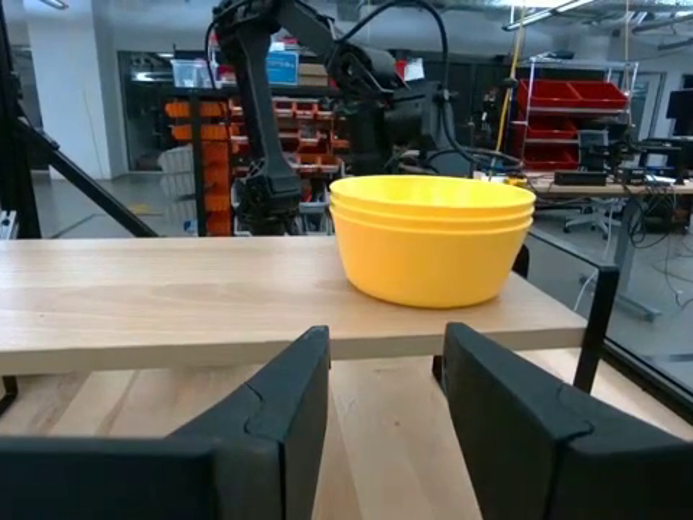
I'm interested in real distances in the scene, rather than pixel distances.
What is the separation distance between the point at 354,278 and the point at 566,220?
13.385 ft

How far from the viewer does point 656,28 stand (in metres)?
4.644

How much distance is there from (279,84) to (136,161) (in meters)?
3.148

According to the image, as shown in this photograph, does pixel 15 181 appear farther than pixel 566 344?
Yes

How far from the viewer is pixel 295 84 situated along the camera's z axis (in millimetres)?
2282

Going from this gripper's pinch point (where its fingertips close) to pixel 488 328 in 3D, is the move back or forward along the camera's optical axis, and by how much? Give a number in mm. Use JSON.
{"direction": "forward", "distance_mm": 132}

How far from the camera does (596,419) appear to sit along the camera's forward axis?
6.2cm

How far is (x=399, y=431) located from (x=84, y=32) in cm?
533.9

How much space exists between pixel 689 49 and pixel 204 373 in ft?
19.533

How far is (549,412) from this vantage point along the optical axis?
65 mm

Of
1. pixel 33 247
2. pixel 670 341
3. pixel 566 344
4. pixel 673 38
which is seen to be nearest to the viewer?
pixel 566 344

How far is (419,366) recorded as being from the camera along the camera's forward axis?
0.463 m

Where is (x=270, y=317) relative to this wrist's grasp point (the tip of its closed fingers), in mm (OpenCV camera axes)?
(-49, 11, 136)

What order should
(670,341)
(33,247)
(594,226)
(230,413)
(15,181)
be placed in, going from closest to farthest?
1. (230,413)
2. (33,247)
3. (15,181)
4. (670,341)
5. (594,226)

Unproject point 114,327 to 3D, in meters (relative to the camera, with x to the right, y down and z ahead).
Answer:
(-0.117, 0.034, 0.230)

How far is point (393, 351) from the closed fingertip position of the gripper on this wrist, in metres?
0.125

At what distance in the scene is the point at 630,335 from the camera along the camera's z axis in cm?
240.7

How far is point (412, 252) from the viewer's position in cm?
24.7

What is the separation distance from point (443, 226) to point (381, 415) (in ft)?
0.678

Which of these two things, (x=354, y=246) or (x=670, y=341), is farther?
(x=670, y=341)

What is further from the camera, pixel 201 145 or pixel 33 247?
pixel 201 145

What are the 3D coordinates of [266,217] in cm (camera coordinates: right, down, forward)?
(-12.7, -6.7, 73.5)

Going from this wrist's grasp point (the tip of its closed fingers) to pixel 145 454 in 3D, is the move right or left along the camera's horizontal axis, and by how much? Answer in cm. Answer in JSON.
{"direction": "left", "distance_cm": 2.3}

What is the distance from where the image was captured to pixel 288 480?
0.201ft

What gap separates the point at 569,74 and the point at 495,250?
17.348 ft

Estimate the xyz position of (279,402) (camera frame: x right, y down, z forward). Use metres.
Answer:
(-0.010, 0.021, 0.067)

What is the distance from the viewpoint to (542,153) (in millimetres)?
3828
